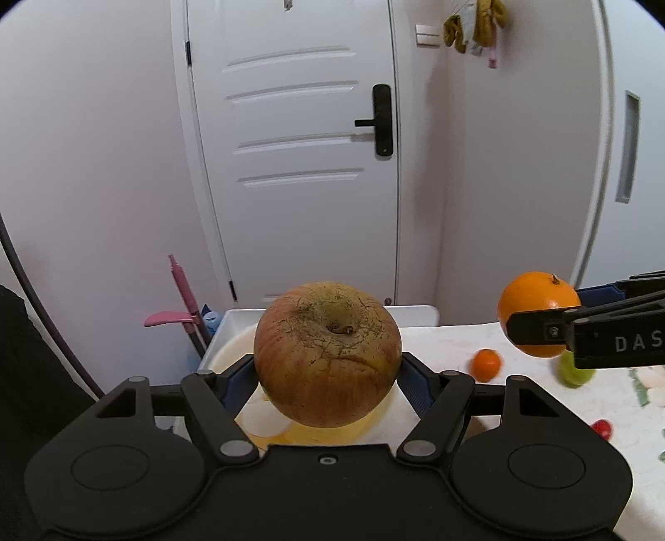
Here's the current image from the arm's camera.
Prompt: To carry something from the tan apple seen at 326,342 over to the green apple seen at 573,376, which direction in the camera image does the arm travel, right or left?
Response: Right

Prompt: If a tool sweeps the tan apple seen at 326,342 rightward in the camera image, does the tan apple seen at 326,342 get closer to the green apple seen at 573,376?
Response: Yes

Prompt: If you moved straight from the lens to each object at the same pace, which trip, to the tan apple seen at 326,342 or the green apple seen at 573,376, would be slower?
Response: The green apple

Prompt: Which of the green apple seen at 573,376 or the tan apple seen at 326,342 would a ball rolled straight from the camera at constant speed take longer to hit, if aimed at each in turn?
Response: The green apple

